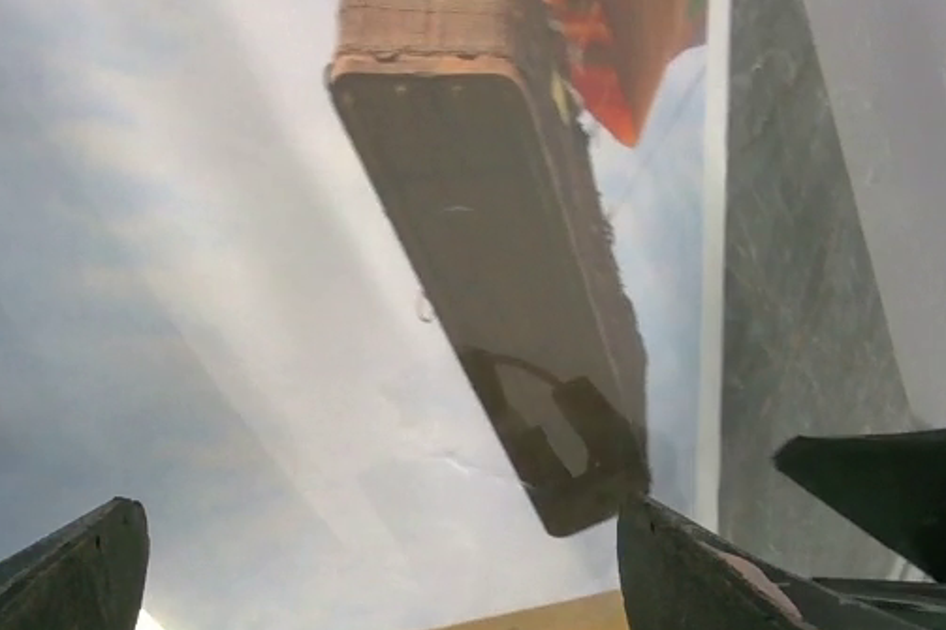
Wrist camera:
- Distance of the brown board seen at (456, 113) from the lens? Answer in millimetres. Format: JSON
- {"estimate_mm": 233}
- For alignment with the brown board seen at (456, 113), what lateral step should the arm take? Answer in millimetres. Format: JSON Use signs: + is right.
- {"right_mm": 22}
